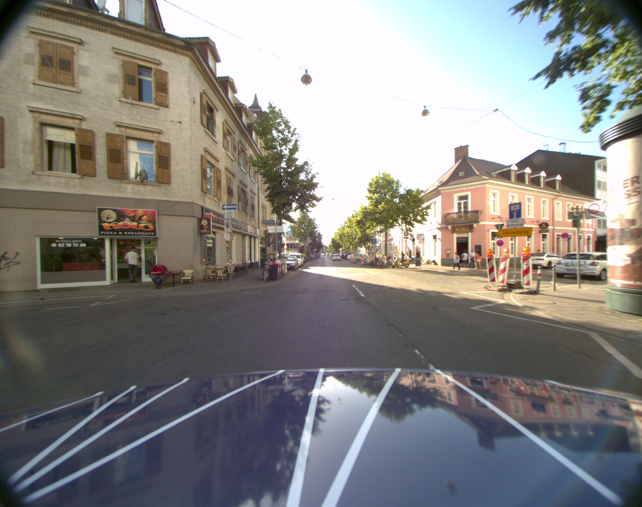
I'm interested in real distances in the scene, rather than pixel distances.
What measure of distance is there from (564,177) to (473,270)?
2846cm

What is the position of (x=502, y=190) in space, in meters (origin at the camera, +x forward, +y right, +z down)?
(22.51, 17.97, -6.50)

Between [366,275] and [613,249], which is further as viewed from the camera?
[366,275]

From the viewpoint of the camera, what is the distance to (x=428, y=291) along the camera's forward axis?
9.58 metres

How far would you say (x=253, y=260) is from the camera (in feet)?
73.1

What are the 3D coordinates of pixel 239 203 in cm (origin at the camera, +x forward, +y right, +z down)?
(1842, -677, -432)

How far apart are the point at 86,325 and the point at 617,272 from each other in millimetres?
13108

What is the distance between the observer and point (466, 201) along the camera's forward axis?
22683 millimetres

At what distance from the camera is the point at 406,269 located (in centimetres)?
2218

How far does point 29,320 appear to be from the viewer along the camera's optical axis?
20.9ft

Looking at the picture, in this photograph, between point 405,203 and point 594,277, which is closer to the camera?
point 594,277

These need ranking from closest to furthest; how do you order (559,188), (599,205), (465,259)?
(599,205), (465,259), (559,188)

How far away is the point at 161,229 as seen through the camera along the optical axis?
11.2m

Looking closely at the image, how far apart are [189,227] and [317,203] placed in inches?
400

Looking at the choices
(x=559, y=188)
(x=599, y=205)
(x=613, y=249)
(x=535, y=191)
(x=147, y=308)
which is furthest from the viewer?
(x=559, y=188)

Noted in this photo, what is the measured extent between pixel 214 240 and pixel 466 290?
571 inches

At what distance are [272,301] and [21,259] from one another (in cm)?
1074

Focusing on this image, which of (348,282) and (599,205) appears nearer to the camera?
(599,205)

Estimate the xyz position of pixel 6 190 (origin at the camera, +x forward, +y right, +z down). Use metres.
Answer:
(9.13, -12.77, -2.67)

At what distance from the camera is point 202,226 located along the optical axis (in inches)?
475

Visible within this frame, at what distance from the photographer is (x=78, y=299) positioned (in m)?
8.99

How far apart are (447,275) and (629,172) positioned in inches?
457

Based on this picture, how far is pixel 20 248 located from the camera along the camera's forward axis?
9.27 metres
